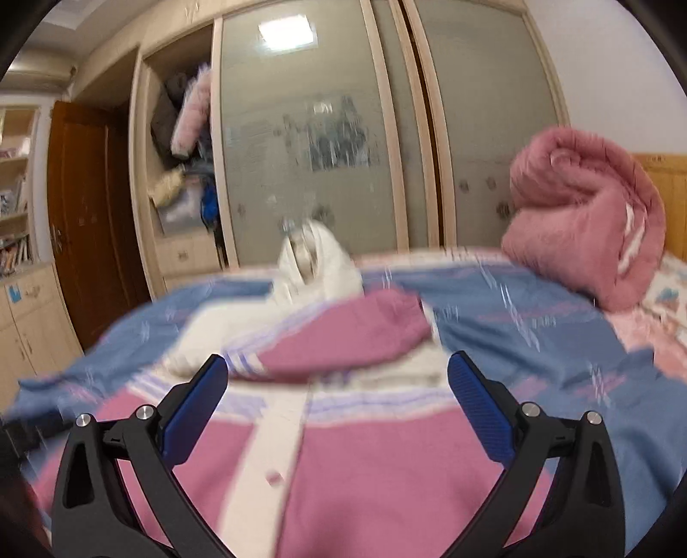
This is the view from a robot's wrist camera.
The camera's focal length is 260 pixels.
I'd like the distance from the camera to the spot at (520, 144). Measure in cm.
Roughly 93 centimetres
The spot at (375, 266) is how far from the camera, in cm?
Roughly 91 centimetres
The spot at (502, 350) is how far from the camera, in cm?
Roughly 34 centimetres
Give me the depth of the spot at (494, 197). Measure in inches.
Roughly 40 inches
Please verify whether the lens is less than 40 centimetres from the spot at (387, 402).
Yes
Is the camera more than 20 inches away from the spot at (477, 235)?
Yes
